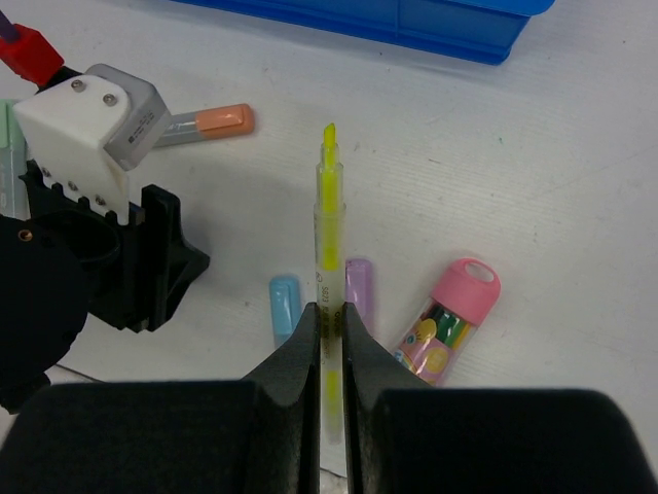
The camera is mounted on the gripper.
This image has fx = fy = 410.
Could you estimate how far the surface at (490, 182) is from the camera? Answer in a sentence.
In camera coordinates, the surface at (490, 182) has a depth of 31.4 cm.
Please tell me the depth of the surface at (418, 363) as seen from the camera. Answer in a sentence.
Seen from the camera, the surface at (418, 363) lies at a depth of 28.4 cm.
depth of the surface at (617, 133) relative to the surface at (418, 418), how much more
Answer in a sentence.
The depth gap between the surface at (418, 418) and the farther surface at (617, 133) is 26.9 cm.
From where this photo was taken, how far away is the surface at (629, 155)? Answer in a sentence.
From where the picture was taken, the surface at (629, 155) is about 30.0 cm away.
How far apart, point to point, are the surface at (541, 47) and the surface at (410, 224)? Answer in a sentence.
Taking depth into account, the surface at (541, 47) and the surface at (410, 224) are 16.7 cm apart.
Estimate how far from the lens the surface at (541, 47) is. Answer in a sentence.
The camera sees the surface at (541, 47) at a depth of 30.6 cm.
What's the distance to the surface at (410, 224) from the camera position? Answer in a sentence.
The picture puts the surface at (410, 224) at a depth of 32.4 cm.
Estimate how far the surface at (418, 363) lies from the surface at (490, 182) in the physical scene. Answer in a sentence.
The actual distance between the surface at (490, 182) and the surface at (418, 363) is close to 15.0 cm.
